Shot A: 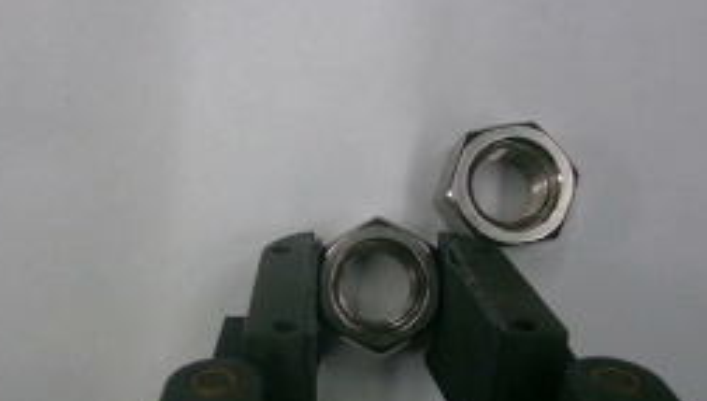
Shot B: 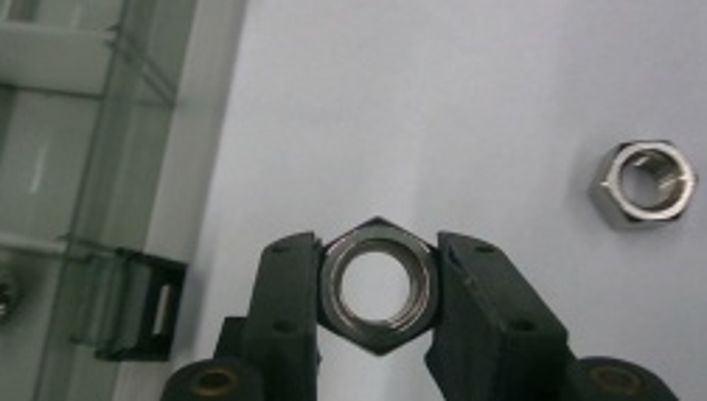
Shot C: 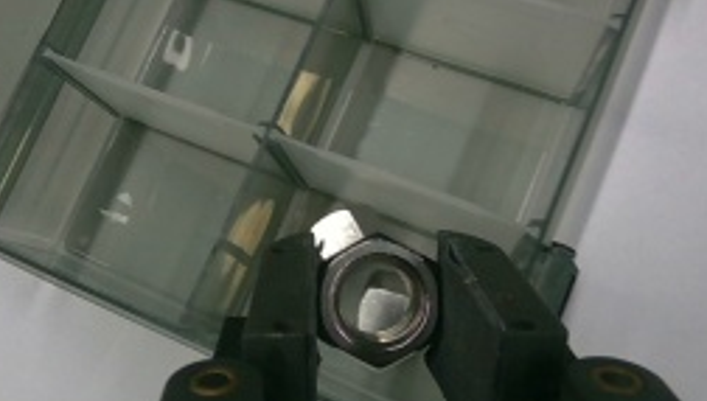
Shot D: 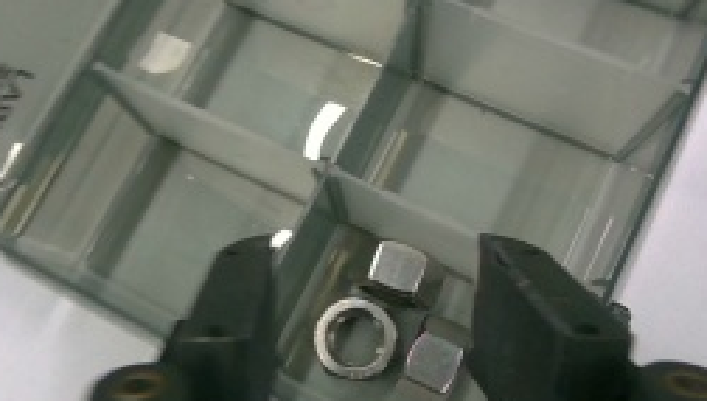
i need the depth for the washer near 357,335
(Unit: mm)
164 mm from the camera.
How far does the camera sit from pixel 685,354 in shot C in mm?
154 mm.
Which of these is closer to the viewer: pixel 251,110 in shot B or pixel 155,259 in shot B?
Pixel 155,259 in shot B is closer.
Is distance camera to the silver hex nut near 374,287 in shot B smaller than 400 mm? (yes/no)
Yes
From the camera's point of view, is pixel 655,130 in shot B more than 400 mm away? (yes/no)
No
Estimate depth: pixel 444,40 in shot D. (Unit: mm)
It's 158 mm away.
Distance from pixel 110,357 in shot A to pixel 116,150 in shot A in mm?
The distance is about 38 mm.
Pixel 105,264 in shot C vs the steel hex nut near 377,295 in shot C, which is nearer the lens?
Should be the steel hex nut near 377,295 in shot C.
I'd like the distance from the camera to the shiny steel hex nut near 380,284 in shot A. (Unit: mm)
It's roughly 103 mm from the lens.
